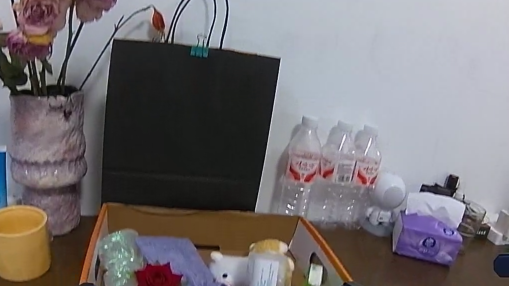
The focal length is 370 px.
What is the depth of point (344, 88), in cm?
70.9
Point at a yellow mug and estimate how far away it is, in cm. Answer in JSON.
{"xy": [16, 243], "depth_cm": 44.8}
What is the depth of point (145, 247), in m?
0.494
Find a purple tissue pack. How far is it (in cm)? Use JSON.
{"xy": [428, 241], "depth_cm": 66.1}
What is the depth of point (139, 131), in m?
0.551
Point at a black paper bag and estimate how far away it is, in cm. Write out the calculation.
Pixel: (191, 129)
Edge pixels: (106, 91), (273, 101)
Size in pixels = sqrt((273 - 106)^2 + (101 - 91)^2) = 167 px
Physical size ≈ 25.5 cm
Distance from the camera = focal length * physical size / size in pixels = 370 * 25.5 / 167 = 56.5 cm
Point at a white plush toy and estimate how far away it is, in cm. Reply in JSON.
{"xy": [227, 269], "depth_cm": 50.5}
